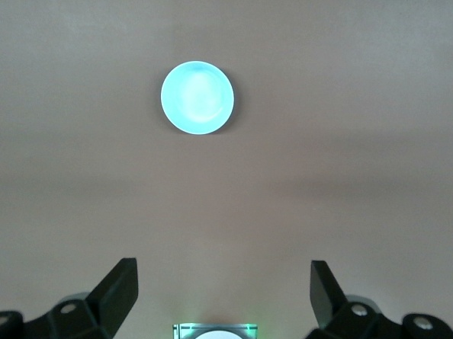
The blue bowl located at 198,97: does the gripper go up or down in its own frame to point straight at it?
up
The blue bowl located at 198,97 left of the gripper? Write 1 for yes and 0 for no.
1
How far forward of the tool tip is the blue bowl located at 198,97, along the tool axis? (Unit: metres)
0.378 m
